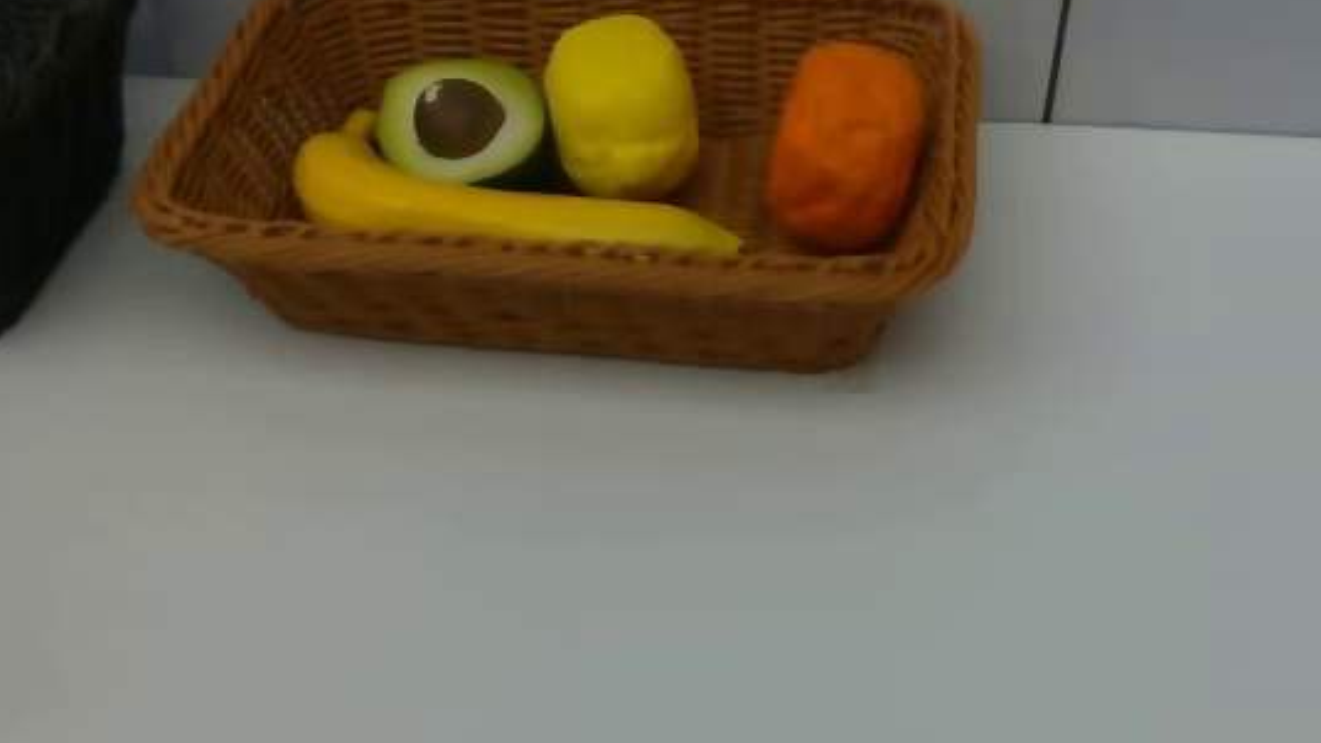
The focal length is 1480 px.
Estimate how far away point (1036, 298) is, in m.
0.591
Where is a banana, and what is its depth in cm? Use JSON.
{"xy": [503, 207], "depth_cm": 54.8}
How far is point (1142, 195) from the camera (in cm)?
63.7
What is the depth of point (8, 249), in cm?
55.6
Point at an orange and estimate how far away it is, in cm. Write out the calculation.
Location: (847, 143)
Opposite edges: (774, 135), (919, 161)
Span in pixels = √((919 − 774)² + (161 − 135)²) = 147 px
True span ≈ 5.4 cm
Distance = focal length × true span ÷ span in pixels = 1480 × 5.4 ÷ 147 = 54.4 cm
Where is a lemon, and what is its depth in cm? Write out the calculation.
Location: (623, 104)
Opposite edges: (604, 19), (641, 197)
Span in pixels = √((641 − 604)² + (197 − 19)²) = 182 px
True span ≈ 7.1 cm
Distance = focal length × true span ÷ span in pixels = 1480 × 7.1 ÷ 182 = 57.7 cm
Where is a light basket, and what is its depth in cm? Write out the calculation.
Location: (542, 313)
Opposite edges: (156, 141), (974, 187)
Span in pixels = √((974 − 156)² + (187 − 141)²) = 819 px
True span ≈ 29.4 cm
Distance = focal length × true span ÷ span in pixels = 1480 × 29.4 ÷ 819 = 53.1 cm
